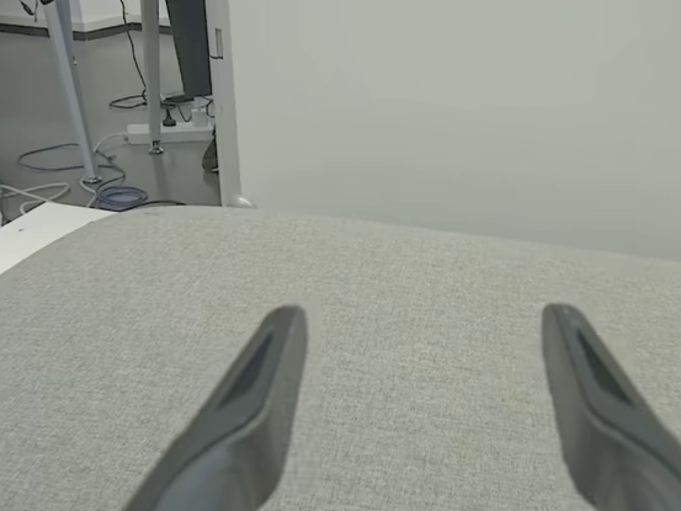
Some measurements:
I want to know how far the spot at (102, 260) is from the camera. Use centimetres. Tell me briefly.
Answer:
45.6 centimeters.
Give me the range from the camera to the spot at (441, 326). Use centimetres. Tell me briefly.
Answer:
36.2 centimeters or so.
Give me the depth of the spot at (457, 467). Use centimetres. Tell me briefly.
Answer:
Depth: 26.8 centimeters.
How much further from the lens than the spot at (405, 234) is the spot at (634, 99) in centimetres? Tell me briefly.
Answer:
Depth difference is 12.9 centimeters.
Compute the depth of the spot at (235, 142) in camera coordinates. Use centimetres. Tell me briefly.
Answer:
Looks like 80.8 centimeters.
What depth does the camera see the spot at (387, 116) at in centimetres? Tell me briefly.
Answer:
That's 72.5 centimeters.
